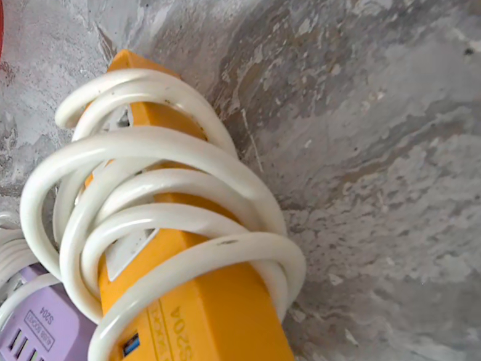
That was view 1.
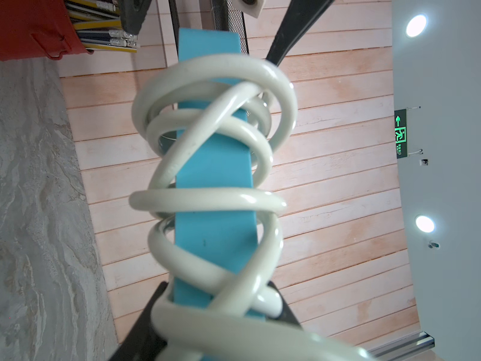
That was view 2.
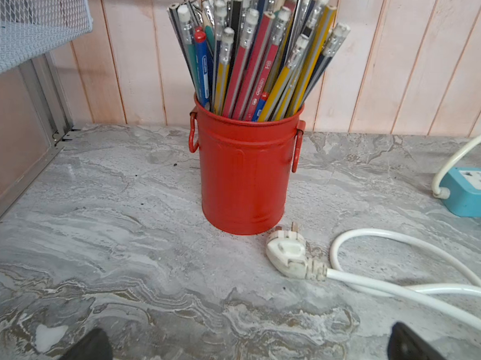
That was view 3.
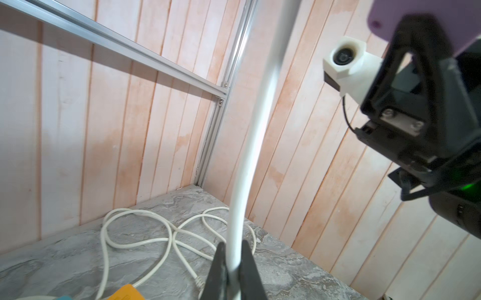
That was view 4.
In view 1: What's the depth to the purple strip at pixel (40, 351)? 8.0 inches
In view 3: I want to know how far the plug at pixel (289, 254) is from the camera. 9.2 inches
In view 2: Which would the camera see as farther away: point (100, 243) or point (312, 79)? Point (312, 79)
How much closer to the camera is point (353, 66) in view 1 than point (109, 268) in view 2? 13.0 inches
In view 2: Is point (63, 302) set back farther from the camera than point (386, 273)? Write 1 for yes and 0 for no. 0
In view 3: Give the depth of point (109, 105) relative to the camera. 18.2 inches
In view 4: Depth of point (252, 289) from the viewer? 2.5 inches
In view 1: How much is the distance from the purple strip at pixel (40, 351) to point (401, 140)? 7.6 inches
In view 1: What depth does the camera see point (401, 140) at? 5.4 inches
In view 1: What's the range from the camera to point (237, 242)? 4.6 inches
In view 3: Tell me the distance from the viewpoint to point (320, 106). 18.4 inches
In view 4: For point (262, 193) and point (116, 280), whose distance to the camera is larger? Point (262, 193)
